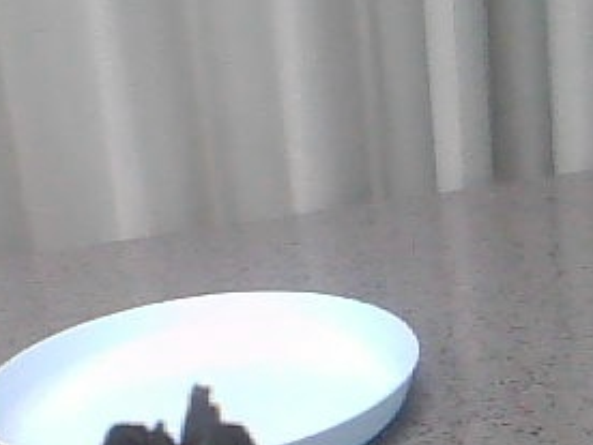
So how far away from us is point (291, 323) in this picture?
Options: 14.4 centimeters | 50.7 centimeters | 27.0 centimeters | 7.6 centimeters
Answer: 50.7 centimeters
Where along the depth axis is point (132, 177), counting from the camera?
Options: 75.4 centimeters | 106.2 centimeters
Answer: 75.4 centimeters
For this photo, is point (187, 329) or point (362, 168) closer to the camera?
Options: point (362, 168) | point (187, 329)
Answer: point (187, 329)
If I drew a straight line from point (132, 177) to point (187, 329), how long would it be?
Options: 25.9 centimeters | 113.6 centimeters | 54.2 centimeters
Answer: 25.9 centimeters
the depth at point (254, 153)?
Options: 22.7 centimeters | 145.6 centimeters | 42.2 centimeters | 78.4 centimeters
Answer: 78.4 centimeters
